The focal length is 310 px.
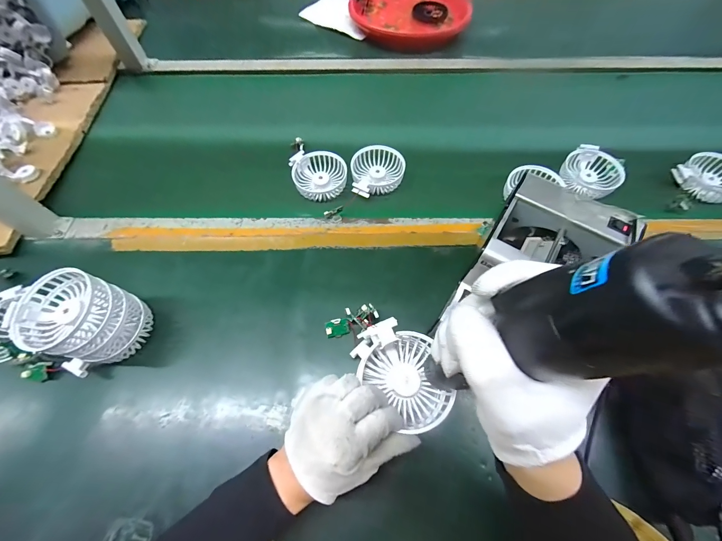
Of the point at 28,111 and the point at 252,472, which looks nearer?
the point at 252,472

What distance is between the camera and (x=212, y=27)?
78.7 cm

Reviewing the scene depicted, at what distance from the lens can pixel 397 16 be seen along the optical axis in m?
0.726

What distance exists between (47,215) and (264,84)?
1.430 ft

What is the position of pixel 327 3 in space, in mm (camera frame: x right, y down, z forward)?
(-83, -669, 765)

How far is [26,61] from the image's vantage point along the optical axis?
0.608m

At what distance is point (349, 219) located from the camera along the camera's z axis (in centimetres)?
48.6

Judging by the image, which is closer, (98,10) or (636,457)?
(636,457)

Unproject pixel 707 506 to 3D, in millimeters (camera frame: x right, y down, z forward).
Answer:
(321, 219, 283)

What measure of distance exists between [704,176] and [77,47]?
123.7cm

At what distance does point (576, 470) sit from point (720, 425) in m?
0.225

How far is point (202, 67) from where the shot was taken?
678mm

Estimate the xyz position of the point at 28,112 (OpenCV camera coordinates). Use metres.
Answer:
(-0.638, -0.303, 0.586)

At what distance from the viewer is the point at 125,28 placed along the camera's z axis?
61.6 cm

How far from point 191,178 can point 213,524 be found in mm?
570

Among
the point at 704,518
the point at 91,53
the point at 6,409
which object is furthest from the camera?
the point at 91,53

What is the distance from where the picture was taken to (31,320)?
339mm

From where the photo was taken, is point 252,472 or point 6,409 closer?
point 252,472

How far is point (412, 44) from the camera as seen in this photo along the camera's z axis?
2.270 ft

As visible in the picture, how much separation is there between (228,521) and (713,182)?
2.609 ft

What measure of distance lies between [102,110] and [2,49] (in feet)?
0.657

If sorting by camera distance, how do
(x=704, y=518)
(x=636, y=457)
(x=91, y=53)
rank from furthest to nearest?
(x=91, y=53) > (x=636, y=457) > (x=704, y=518)

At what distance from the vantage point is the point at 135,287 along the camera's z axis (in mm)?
435
